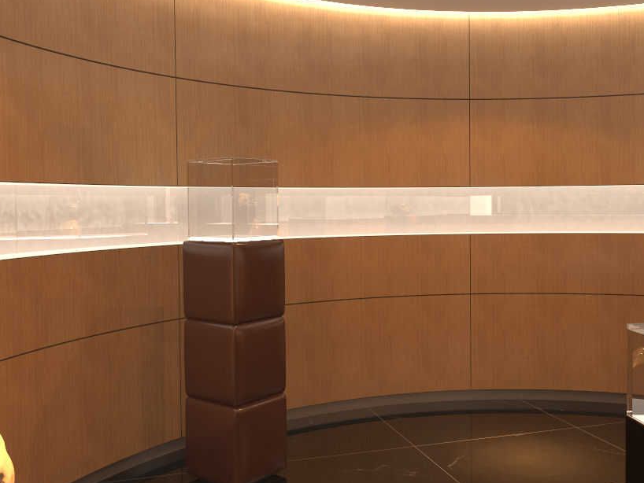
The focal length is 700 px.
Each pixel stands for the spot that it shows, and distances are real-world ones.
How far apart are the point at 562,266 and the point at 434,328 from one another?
1214mm

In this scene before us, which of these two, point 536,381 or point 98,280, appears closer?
point 98,280

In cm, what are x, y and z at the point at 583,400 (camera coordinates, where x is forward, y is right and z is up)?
(602, 225, -137)

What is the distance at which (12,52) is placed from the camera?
12.0 ft

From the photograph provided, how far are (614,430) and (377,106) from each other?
3.11 m

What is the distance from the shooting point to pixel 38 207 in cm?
386

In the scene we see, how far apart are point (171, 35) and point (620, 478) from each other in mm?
4086

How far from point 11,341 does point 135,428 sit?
1.21 meters

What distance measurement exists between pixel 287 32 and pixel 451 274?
2.42 meters

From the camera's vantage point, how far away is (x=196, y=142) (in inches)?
194

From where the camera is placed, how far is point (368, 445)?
4994 millimetres

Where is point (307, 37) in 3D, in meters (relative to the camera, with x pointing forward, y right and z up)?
(5.48, -0.12, 1.61)

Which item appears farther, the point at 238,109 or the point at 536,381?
the point at 536,381

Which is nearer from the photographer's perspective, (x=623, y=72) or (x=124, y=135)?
(x=124, y=135)

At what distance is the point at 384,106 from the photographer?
5.77 meters

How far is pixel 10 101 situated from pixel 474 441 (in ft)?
12.3

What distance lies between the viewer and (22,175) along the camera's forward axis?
3.74 metres

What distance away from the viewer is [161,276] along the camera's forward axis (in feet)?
15.5

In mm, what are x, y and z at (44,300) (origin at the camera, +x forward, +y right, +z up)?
(3912, -1546, -330)

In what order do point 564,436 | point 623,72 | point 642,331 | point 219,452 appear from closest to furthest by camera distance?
point 642,331 < point 219,452 < point 564,436 < point 623,72

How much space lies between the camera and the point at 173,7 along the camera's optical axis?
15.5ft

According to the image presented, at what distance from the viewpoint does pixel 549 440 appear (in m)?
5.06

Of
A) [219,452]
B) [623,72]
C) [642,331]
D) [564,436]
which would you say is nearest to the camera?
[642,331]
